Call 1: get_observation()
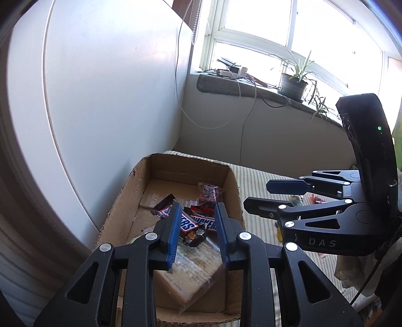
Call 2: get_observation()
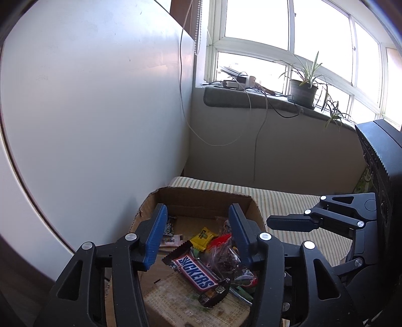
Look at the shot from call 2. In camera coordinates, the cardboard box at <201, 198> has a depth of 248mm.
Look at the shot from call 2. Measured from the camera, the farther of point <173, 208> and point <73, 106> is point <173, 208>.
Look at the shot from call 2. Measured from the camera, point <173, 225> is 242mm away.
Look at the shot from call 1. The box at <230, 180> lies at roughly 270mm from the camera.
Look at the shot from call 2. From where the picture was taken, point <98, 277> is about 52mm away.
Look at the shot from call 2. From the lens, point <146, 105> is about 233mm away.
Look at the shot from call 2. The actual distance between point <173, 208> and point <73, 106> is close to 220mm.
